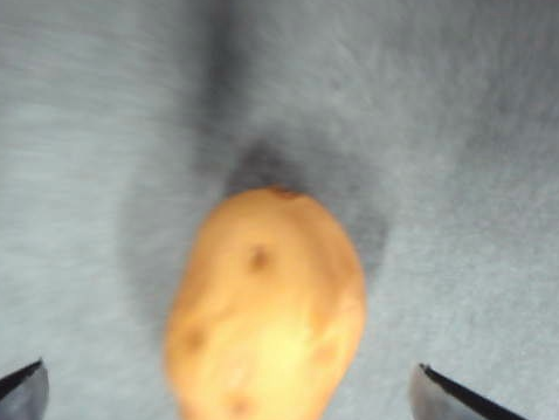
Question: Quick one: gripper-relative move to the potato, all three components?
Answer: Right 1cm, up 0cm, forward 3cm

